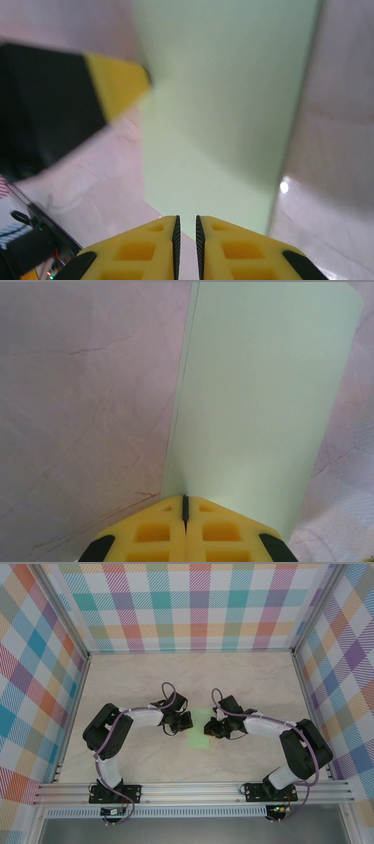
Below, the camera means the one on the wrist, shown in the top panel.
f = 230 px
Say the move that gets the fingers lined up with the paper near (222, 117).

Move the gripper 0.7 in right and 1.3 in up.

remaining fingertip advance to the paper near (222, 117)?

Still 1.6 in.

